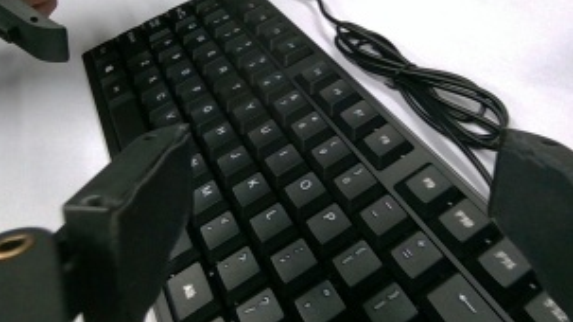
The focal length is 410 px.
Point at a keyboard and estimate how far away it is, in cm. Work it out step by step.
Pixel: (343, 247)
Edges: (157, 321), (415, 136)
Span in the image = sqrt((415 - 157)^2 + (321 - 136)^2) = 317 px
Physical span: about 12.8 cm
Depth = focal length * physical span / span in the image = 410 * 12.8 / 317 = 16.6 cm
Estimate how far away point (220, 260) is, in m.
0.163
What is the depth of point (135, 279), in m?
0.067
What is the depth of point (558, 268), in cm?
7.4
